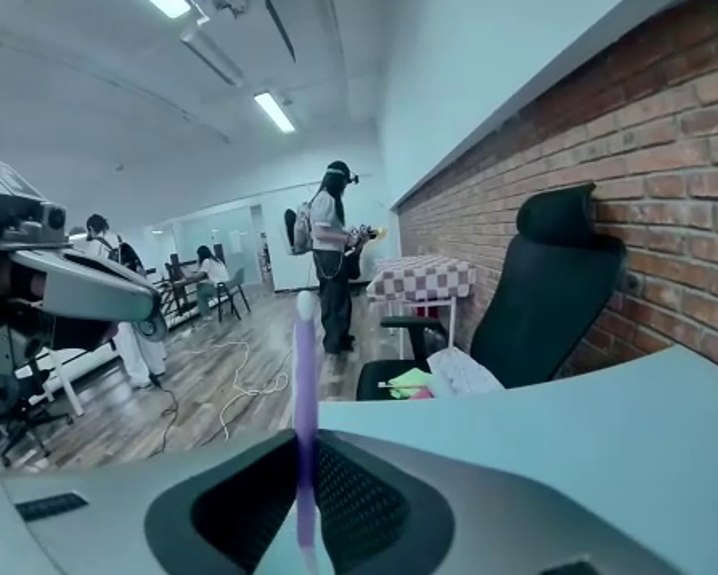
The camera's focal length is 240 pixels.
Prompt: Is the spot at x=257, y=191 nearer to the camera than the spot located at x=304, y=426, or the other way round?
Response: The spot located at x=304, y=426

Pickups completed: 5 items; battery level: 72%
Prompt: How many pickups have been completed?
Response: 5 items

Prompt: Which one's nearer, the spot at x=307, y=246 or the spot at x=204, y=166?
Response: The spot at x=307, y=246

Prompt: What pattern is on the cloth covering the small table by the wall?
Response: A checkered pattern

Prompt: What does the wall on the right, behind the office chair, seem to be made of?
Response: It seems to be made of brick.

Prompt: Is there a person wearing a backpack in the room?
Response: Yes, a person standing near the back is wearing a backpack.

